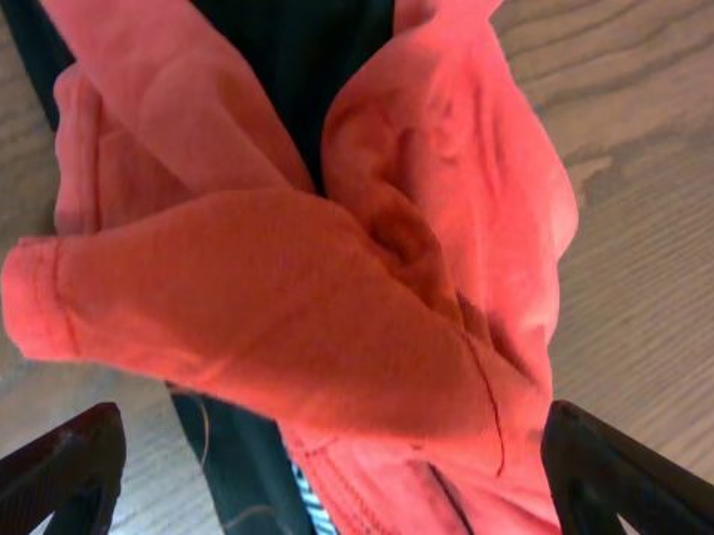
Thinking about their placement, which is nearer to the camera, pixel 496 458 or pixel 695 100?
pixel 496 458

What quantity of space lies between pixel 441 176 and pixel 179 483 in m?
0.13

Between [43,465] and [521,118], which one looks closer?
[43,465]

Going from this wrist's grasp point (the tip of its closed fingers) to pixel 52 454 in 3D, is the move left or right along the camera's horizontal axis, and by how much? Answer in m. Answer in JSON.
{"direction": "left", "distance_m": 0.040}

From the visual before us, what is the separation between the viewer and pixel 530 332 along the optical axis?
0.16 m

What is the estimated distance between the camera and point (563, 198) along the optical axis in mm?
161

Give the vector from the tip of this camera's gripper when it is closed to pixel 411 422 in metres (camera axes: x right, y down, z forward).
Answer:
(0.019, 0.004, 0.026)

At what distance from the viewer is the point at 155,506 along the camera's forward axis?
157 millimetres

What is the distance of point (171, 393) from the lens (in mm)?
159

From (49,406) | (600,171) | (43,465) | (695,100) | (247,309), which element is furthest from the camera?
(695,100)

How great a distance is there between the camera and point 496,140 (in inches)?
5.90

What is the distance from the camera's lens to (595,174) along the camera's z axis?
22.0cm

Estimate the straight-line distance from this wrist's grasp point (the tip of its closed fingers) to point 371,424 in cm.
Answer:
2.8

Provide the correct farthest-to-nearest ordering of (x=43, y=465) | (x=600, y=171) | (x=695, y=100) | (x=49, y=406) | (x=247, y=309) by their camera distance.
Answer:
(x=695, y=100) → (x=600, y=171) → (x=49, y=406) → (x=247, y=309) → (x=43, y=465)

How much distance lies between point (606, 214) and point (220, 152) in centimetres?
17.8

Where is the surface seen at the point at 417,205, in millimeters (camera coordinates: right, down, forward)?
(17, -17, 137)

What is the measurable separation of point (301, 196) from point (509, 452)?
84 millimetres

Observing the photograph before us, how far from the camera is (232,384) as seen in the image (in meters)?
0.12

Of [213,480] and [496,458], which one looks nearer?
[496,458]

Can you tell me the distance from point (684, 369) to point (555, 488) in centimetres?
18.3

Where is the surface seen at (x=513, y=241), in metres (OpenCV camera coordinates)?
(0.049, -0.008, 0.153)

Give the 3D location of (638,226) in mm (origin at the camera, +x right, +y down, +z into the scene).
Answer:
(129, -19, 228)

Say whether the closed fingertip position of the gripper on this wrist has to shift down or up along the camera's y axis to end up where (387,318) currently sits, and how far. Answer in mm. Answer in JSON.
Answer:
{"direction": "up", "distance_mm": 22}

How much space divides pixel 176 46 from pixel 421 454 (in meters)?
0.12

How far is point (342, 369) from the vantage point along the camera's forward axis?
12.0cm

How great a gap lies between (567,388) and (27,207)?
21.8 cm

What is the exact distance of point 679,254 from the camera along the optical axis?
0.23 metres
